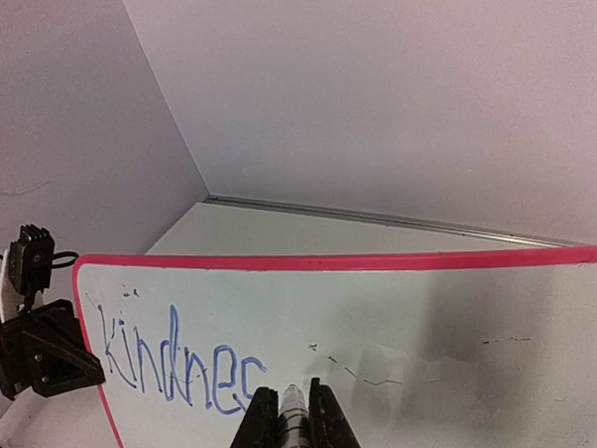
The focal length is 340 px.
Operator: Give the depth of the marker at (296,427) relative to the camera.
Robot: About 69 millimeters
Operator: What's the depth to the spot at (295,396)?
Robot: About 84 millimeters
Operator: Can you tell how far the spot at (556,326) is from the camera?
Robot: About 109 millimeters
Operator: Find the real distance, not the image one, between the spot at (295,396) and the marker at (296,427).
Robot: About 15 millimeters
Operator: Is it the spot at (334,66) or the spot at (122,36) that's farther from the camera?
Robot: The spot at (122,36)
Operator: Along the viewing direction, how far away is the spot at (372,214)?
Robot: About 619 millimeters
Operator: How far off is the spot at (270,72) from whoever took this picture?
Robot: About 527 millimeters
